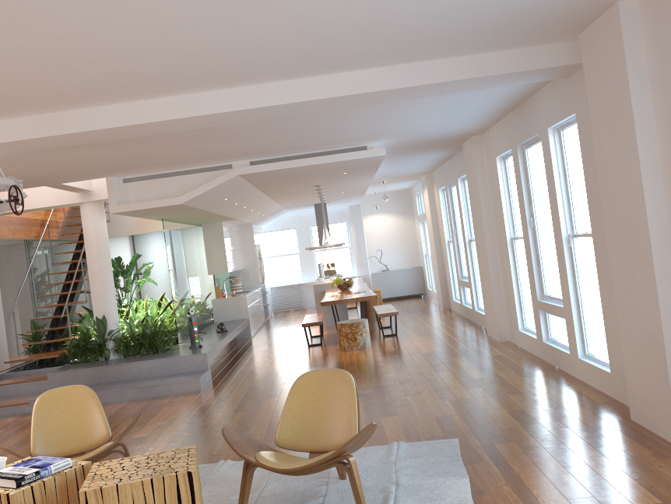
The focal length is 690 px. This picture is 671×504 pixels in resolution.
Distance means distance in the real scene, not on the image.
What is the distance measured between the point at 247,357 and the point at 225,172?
339cm

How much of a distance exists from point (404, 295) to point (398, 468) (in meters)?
12.8

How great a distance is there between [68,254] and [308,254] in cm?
702

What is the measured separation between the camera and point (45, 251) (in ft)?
38.4

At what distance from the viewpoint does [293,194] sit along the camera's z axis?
40.1 feet

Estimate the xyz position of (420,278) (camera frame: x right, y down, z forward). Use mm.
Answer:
(2122, 659, 17296)

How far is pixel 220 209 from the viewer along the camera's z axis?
34.5ft

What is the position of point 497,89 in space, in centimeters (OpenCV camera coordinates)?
(145, -145, 618)

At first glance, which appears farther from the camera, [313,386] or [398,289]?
[398,289]

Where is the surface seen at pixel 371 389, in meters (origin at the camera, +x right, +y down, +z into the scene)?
(0.37, 1.42, 7.14)

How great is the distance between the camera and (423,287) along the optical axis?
56.7 feet

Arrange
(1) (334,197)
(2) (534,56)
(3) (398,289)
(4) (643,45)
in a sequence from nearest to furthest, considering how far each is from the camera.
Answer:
(4) (643,45)
(2) (534,56)
(1) (334,197)
(3) (398,289)

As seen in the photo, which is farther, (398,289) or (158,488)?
(398,289)

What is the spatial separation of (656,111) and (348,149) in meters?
4.58

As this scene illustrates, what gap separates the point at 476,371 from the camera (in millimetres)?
7373

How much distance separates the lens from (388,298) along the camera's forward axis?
17721 mm

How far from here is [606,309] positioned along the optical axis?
18.3 ft

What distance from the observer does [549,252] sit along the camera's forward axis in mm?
7087

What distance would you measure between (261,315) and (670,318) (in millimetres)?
11537

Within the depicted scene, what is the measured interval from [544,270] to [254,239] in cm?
925

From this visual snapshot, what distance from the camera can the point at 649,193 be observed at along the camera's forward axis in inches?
171

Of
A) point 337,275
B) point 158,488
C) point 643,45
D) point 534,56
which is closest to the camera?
point 158,488
